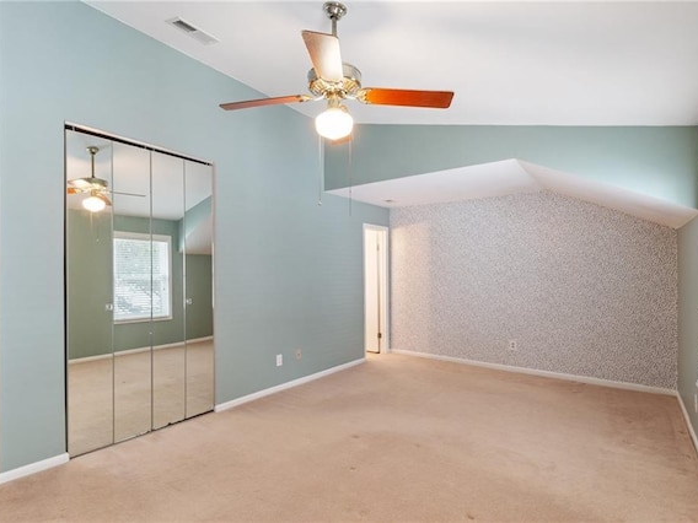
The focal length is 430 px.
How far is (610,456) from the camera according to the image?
3.00 meters

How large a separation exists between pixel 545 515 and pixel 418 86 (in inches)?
114

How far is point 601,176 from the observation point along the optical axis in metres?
3.60

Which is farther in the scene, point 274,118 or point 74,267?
point 274,118

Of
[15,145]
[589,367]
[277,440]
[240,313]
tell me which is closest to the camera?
[15,145]

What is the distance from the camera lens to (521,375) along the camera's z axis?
5319 millimetres

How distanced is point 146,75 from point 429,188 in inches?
126

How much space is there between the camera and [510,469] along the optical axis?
110 inches

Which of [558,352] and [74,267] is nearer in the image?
[74,267]

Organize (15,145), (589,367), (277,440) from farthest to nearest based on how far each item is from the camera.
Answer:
(589,367) → (277,440) → (15,145)

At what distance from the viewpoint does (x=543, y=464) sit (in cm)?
286

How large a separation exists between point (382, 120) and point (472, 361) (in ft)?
10.9

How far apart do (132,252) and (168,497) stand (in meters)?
1.76

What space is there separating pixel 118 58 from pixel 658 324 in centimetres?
552

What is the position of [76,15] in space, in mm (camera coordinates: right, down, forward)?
(-1838, -1662, 2900)

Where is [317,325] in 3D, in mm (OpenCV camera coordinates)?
(-370, 755, 5076)

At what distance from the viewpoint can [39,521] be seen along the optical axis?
2197mm

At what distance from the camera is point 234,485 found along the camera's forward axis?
256cm

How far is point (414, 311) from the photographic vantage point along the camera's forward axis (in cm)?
638

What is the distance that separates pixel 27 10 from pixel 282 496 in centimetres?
333

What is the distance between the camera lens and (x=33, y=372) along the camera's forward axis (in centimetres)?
270

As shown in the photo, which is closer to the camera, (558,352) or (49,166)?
(49,166)

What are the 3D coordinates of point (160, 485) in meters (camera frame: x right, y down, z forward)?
(-1.12, 1.33, 2.56)
